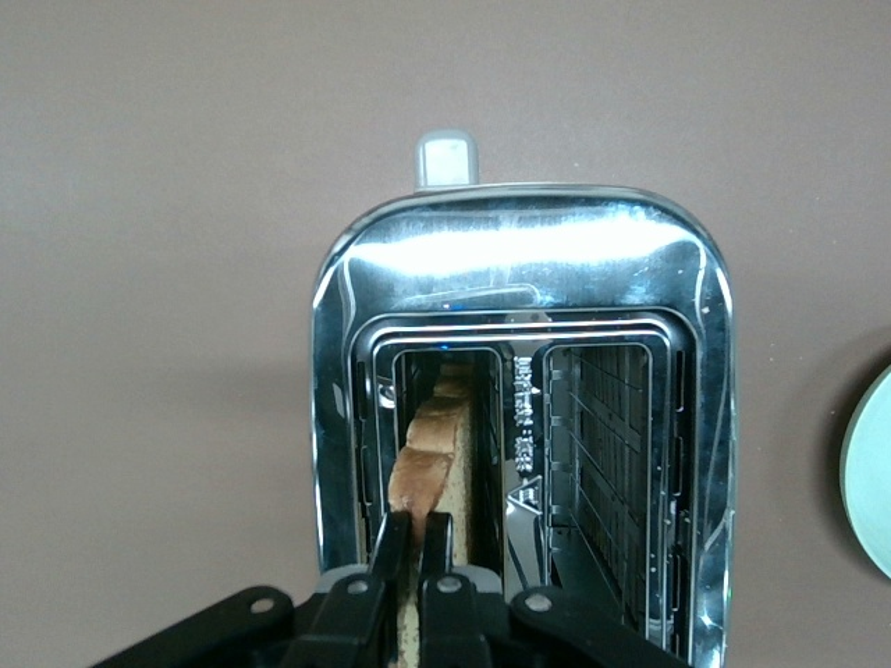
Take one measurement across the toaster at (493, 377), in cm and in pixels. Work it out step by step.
Physical span: about 15.3 cm
Endpoints: (312, 331), (735, 440)
Apparent span = sqrt((735 - 312)^2 + (440 - 331)^2) = 437 px
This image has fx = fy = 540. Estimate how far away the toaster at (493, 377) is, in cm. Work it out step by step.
Distance = focal length * physical span / apparent span = 540 * 15.3 / 437 = 18.9 cm
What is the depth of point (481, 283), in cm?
18.1
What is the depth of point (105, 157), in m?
0.356
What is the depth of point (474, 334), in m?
0.183
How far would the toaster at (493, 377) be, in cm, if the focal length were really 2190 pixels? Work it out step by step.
Distance = focal length * physical span / apparent span = 2190 * 15.3 / 437 = 76.7 cm
